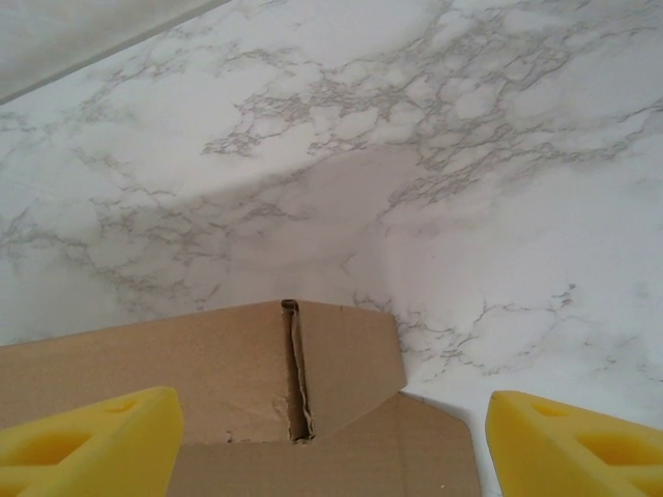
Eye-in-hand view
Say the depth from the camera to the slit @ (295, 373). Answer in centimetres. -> 14.3 centimetres, roughly.
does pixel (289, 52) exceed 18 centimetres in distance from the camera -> yes
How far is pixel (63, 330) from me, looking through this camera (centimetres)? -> About 42.1 centimetres.
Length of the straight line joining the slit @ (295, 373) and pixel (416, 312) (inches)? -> It's about 6.5 inches.
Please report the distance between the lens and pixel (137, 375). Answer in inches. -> That's 6.7 inches.
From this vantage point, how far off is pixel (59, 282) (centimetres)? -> Roughly 43.9 centimetres from the viewpoint.
